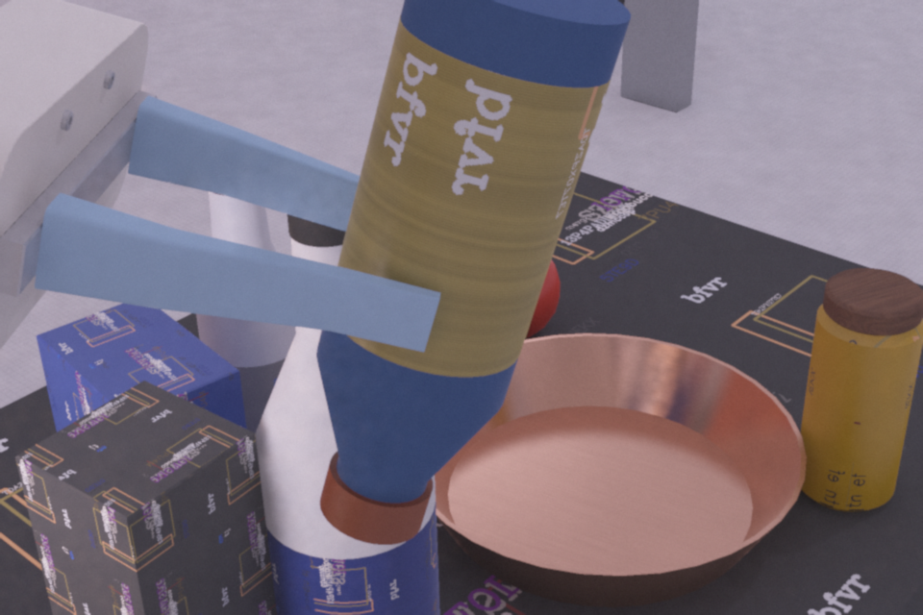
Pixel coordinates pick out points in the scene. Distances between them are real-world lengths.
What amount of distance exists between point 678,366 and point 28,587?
42.8 cm

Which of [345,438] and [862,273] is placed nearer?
[345,438]

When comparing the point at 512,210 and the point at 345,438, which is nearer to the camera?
the point at 512,210

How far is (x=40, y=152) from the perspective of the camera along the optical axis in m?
0.297

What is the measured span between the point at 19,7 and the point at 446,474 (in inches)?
20.36

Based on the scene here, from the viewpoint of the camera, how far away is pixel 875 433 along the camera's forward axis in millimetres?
757

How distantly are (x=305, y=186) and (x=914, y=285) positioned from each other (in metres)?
0.487

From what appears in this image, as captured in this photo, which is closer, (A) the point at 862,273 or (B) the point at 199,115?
(B) the point at 199,115

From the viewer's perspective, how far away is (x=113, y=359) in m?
0.628

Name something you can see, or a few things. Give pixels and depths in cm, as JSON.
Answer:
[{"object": "bottle", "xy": [458, 233], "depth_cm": 30.7}]

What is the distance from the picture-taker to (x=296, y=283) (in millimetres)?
306

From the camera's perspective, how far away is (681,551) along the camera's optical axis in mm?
761

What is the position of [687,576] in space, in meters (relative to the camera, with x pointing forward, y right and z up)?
(0.701, 0.121, -0.144)

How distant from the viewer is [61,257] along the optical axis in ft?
0.970

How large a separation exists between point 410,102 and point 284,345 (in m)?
0.449

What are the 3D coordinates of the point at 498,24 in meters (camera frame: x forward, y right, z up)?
(0.285, 0.008, 0.062)

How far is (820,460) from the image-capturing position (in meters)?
0.780

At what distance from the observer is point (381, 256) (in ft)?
1.039
